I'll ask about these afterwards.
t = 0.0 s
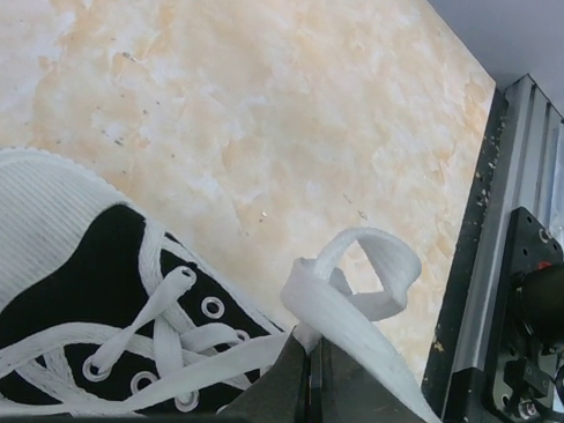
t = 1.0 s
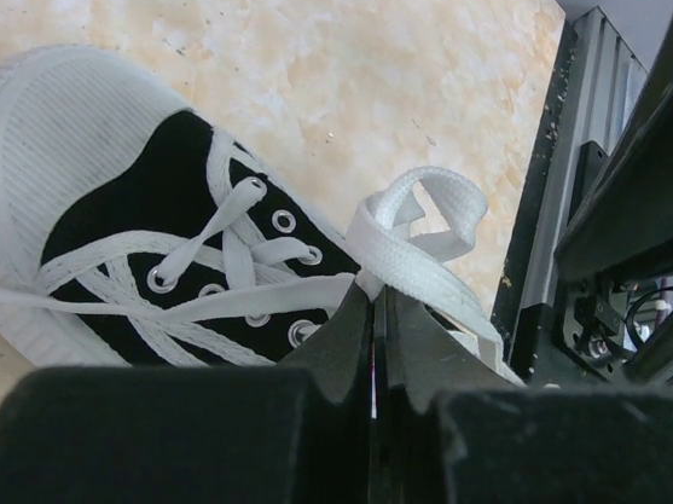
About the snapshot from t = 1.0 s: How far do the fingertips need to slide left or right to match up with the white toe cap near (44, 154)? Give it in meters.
Left: 0.097 meters
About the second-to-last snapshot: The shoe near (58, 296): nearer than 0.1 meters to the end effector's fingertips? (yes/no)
Yes
